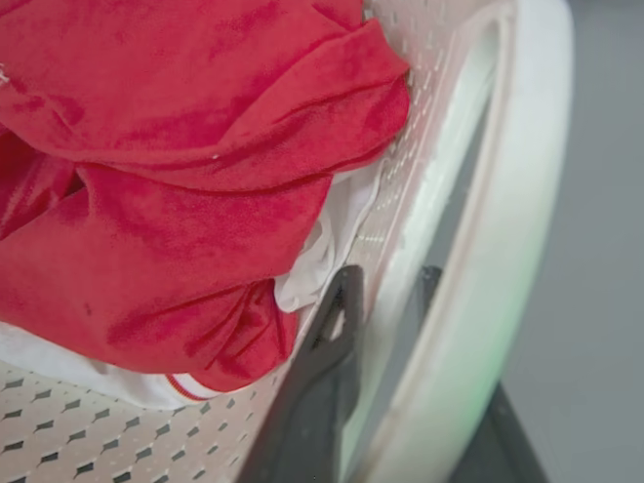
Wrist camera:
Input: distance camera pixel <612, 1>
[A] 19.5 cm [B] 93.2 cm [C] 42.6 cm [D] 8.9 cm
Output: [C]
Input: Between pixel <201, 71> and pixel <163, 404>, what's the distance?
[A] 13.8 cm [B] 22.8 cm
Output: [A]
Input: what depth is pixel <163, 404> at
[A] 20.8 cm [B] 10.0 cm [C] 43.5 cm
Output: [A]
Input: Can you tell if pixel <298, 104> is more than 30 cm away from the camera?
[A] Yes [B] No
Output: [B]
